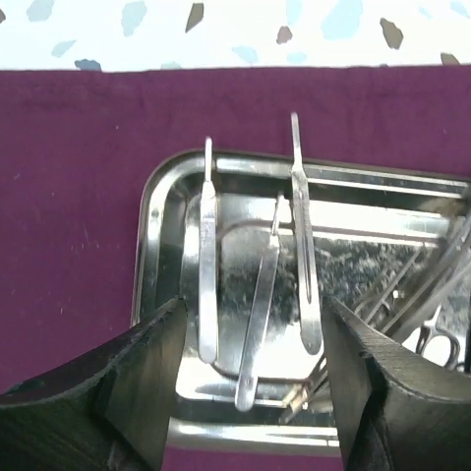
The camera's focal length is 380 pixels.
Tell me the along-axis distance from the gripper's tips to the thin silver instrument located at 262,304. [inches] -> About 1.5 in along the axis.
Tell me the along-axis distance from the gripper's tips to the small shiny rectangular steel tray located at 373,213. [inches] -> About 3.1 in along the axis.
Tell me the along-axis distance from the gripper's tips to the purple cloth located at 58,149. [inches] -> About 3.8 in along the axis.
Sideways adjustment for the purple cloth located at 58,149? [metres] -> Approximately 0.111 m to the left.
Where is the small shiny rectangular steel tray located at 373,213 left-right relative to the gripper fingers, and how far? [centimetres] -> 6.5 cm to the right to line up with the small shiny rectangular steel tray located at 373,213.
